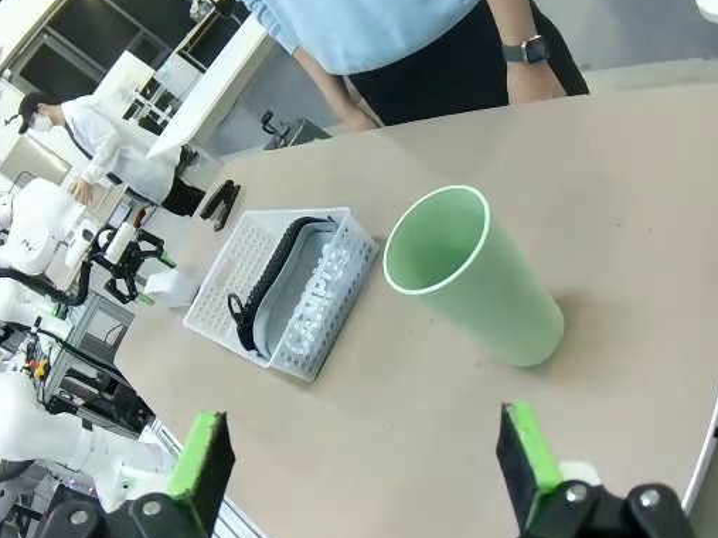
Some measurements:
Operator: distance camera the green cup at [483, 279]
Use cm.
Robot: about 31.5 cm
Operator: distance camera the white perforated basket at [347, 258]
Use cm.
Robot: about 60.4 cm
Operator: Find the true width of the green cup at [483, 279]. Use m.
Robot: about 0.070 m
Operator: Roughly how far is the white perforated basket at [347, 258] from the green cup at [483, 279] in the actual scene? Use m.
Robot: about 0.302 m
